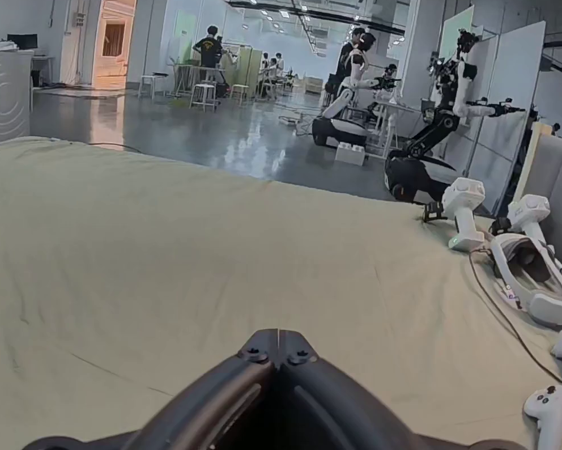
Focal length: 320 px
Input: Estimate the camera's range to the surface at [503, 172]. Answer in feet. No need to be exact.
Output: Approximately 8 feet.
Input: The surface at [440, 139]: more than 10 feet from the lens or not?
Output: No
Input: Let me know the depth of the surface at [114, 32]. Answer in feet. No need to be exact.
Output: Approximately 19 feet.
Input: How far is the surface at [114, 32] from the surface at [207, 198] in feet? No need to be exact.
Output: About 24 feet, straight-line.
Input: I want the depth gap: how far behind the surface at [207, 198] is the surface at [501, 77] in feet? No need to be exact.
Output: The surface at [501, 77] is farther by 5 feet.
Input: So how far away from us is the surface at [325, 204] in this picture in feet? No need to be exact.
Output: About 3 feet from the camera.
Input: I want to know how far the surface at [411, 369] is from the surface at [325, 204]. Answer in feet. No need to be exact.
Output: It comes to 2 feet.
